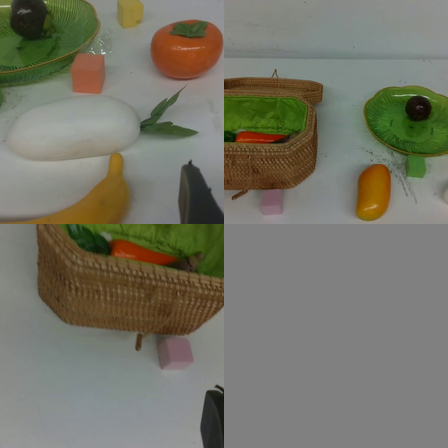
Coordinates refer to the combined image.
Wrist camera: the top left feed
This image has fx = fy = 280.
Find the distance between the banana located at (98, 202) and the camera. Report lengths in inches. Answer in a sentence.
The picture puts the banana located at (98, 202) at a depth of 9 in.
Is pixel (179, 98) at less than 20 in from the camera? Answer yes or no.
Yes
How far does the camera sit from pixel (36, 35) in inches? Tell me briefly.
From the lens, pixel (36, 35) is about 17 in away.
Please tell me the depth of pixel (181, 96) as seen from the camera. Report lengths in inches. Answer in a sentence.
Relative to the camera, pixel (181, 96) sits at a depth of 14 in.
